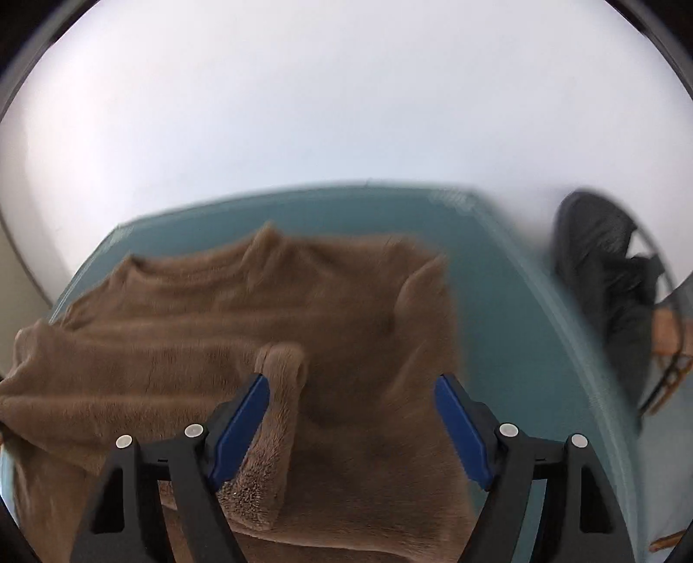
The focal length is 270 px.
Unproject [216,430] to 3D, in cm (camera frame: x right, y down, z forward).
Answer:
(-4.1, 4.2, 6.7)

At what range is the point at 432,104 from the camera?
302 mm

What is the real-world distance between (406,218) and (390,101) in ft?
0.58

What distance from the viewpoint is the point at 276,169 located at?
380 millimetres

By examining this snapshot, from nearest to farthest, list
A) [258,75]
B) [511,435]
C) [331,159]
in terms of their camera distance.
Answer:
[511,435]
[258,75]
[331,159]

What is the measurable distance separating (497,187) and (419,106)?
19.6 centimetres

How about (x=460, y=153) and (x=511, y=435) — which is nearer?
(x=511, y=435)

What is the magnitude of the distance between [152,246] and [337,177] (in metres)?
0.33

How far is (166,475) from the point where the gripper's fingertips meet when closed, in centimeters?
9.8

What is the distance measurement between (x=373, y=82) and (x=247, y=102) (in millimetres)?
183

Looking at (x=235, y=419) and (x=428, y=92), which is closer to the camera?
(x=235, y=419)

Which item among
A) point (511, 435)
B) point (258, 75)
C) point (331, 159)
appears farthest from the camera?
point (331, 159)

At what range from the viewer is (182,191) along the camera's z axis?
15.19 inches

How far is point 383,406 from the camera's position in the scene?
0.570ft

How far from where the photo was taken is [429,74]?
264 millimetres

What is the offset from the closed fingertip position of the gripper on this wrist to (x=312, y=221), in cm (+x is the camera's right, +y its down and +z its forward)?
(-5.1, -13.5, 22.6)

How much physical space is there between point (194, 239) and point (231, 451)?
0.37m

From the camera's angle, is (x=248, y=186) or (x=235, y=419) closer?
(x=235, y=419)

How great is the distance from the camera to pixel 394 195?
1.289 feet

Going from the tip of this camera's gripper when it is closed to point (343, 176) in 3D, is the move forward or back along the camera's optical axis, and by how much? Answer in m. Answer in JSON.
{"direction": "forward", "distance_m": 0.268}

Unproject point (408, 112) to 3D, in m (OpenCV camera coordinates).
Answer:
(0.086, -0.262, 0.315)

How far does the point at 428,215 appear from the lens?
0.36m

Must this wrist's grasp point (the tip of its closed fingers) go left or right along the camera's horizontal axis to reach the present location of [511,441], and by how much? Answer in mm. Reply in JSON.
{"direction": "right", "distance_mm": 46}

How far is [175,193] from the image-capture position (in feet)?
1.26

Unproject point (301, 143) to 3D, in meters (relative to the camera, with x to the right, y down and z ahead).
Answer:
(-0.072, -0.227, 0.353)

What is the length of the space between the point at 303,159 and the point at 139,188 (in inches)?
13.04

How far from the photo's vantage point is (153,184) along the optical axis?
0.36 metres
